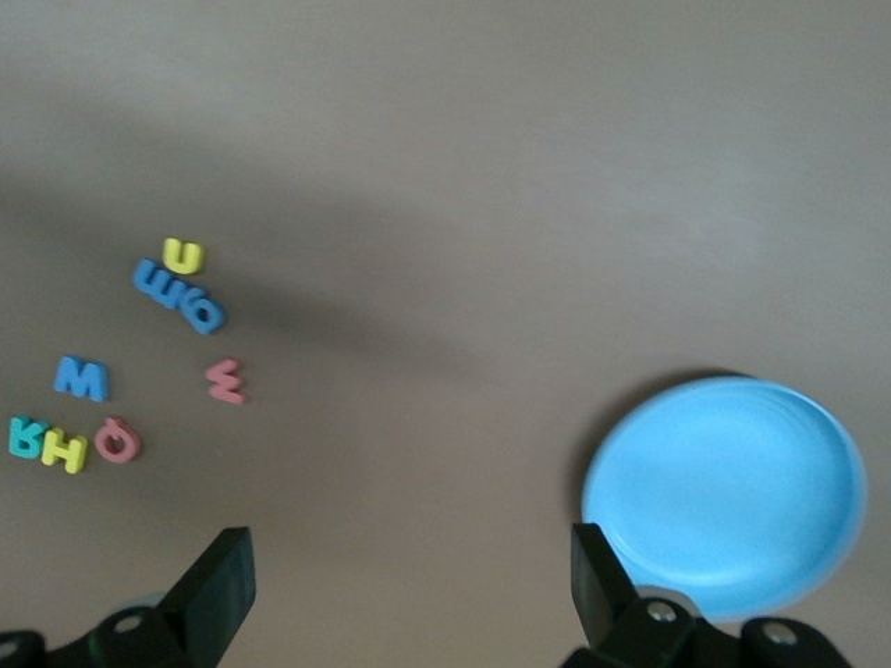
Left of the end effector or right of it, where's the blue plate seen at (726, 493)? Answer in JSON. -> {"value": "right"}
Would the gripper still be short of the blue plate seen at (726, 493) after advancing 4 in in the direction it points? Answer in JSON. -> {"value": true}
